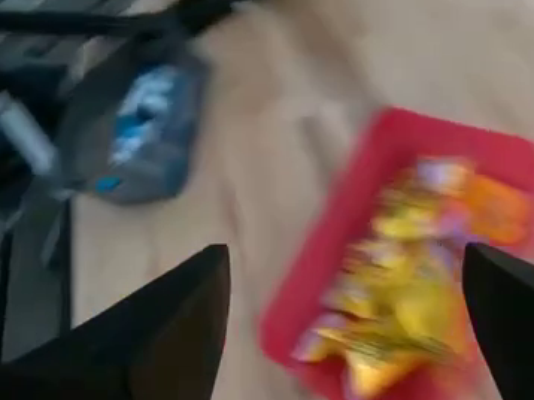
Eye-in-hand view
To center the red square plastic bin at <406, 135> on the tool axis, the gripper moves 0.059 m to the right and 0.034 m down.
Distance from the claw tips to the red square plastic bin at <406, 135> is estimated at 0.246 m.
